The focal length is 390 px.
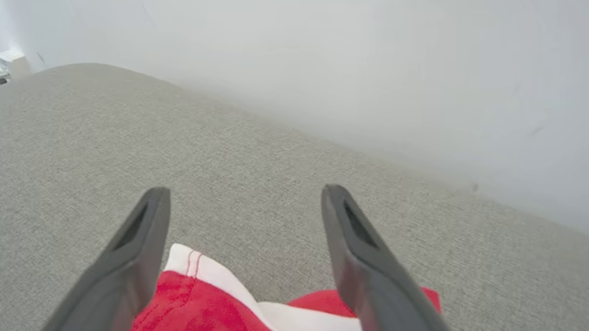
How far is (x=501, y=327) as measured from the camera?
20.6 centimetres

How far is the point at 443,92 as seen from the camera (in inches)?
17.28

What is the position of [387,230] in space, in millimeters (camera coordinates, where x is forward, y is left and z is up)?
(263, -62, -44)

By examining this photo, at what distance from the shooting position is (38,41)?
34.07 inches

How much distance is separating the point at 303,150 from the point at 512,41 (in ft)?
0.736

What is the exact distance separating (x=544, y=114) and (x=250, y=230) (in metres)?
0.323

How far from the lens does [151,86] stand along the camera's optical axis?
1.482 feet

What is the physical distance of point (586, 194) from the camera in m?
0.409

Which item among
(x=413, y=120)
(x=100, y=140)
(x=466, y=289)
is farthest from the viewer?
(x=413, y=120)

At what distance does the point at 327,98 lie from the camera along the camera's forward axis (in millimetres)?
522

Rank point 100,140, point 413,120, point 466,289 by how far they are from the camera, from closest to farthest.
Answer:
point 466,289
point 100,140
point 413,120

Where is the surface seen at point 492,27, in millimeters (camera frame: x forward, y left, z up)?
(386, -187, 131)

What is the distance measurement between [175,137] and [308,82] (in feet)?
0.780

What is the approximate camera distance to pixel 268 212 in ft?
0.875

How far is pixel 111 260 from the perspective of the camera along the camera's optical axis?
0.077m

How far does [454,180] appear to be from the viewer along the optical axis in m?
0.479

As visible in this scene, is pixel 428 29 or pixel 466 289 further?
pixel 428 29

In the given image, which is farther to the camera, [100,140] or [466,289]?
[100,140]

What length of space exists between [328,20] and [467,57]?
160mm

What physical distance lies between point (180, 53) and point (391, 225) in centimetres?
49.8

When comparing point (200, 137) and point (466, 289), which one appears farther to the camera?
point (200, 137)

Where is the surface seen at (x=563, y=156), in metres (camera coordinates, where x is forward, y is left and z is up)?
(0.404, -0.269, 0.009)

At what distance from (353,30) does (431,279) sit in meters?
0.321
